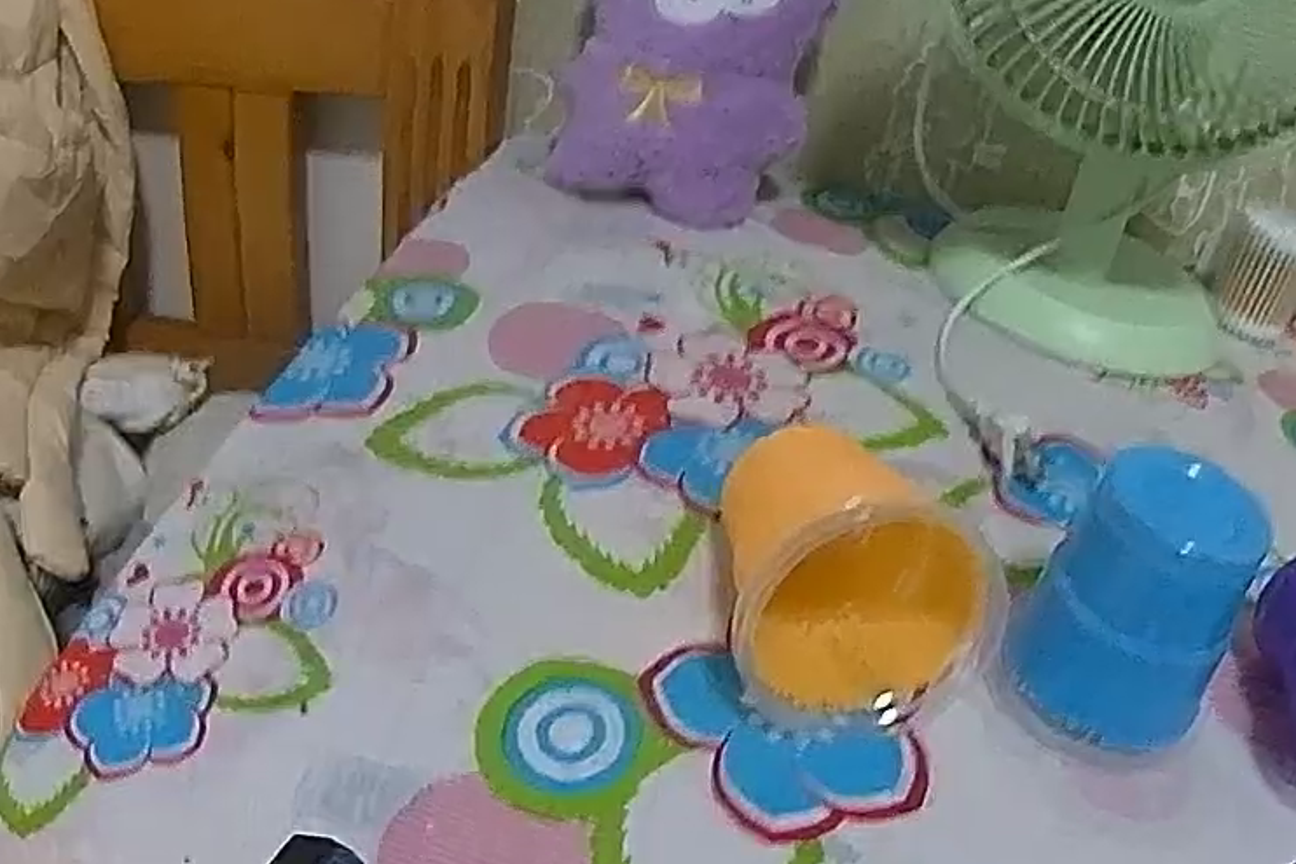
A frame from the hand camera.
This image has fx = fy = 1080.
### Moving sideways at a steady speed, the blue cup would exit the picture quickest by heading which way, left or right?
Right

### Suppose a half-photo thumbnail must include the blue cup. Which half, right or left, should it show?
Right

